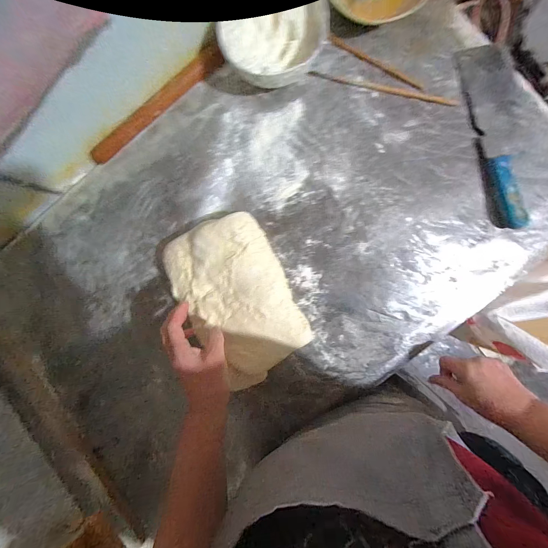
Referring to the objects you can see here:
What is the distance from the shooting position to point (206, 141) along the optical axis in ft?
1.52

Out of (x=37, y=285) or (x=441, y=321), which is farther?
(x=37, y=285)

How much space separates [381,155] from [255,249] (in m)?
0.26

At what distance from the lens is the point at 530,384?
1062 millimetres

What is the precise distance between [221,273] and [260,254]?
0.07m

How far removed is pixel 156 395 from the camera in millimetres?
481

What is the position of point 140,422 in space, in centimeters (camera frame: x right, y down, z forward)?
(-24.6, 27.4, 49.8)

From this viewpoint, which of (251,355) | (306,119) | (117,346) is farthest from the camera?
(117,346)

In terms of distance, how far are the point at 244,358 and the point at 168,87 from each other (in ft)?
1.51

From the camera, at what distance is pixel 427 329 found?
1.415 feet

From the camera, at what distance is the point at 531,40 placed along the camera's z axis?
4.058ft

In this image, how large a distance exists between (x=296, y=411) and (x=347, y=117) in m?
0.49

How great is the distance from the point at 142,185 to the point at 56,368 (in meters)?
0.36

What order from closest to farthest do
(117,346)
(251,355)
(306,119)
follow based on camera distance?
(251,355), (306,119), (117,346)

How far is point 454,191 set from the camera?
425mm

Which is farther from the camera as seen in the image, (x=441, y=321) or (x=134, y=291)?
(x=134, y=291)

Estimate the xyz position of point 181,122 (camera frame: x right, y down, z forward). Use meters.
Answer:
(-0.158, -0.260, 0.463)

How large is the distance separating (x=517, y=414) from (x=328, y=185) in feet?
1.29

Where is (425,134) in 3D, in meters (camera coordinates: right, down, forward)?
(0.241, -0.222, 0.430)

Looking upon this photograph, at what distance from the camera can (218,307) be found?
1.358ft

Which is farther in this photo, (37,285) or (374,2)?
(37,285)

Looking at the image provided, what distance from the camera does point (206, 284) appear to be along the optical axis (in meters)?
0.42

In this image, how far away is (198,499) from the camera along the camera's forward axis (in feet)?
0.97
